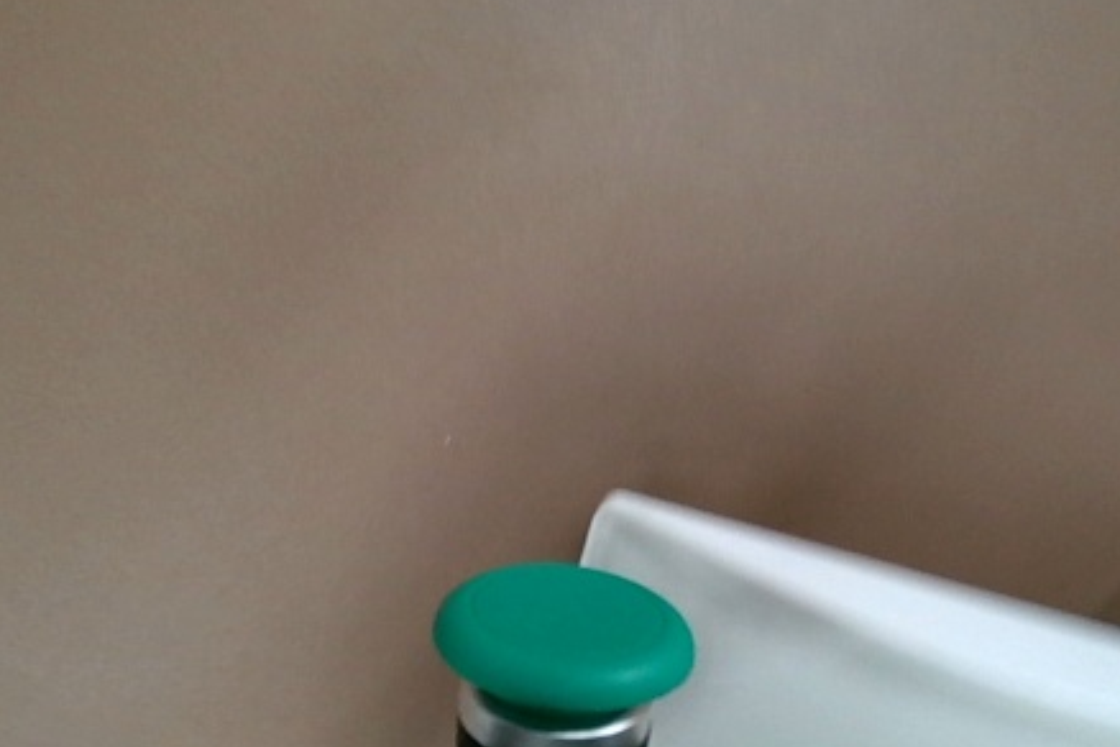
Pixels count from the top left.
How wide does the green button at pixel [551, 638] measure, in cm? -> 3.7 centimetres
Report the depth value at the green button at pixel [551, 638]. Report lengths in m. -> Looks like 0.143 metres.
